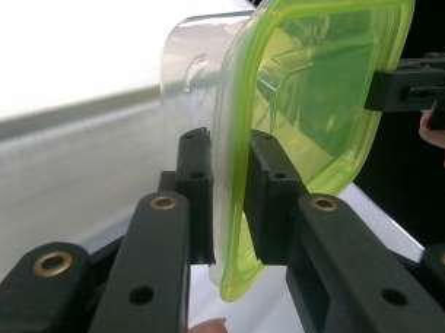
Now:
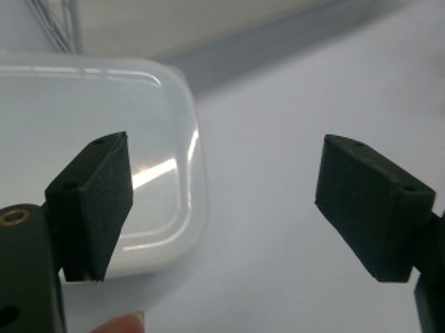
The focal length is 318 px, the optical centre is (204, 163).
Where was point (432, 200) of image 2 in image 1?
on the gripper
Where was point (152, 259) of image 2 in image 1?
out of view
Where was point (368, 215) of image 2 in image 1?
on the gripper
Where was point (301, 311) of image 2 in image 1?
out of view
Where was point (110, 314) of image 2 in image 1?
out of view
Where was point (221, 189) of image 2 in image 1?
out of view
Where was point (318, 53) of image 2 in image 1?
hidden
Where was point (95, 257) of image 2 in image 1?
on the gripper
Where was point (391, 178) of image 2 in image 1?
on the gripper
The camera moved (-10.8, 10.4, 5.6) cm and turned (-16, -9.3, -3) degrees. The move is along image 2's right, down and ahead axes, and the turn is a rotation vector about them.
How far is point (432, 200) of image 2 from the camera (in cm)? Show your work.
In image 1: it moves with the camera, so can't triangulate
Depth by eye ≈ 7.3 cm
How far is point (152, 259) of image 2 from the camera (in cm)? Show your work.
In image 1: out of view, so can't triangulate
Depth by eye ≈ 18.9 cm
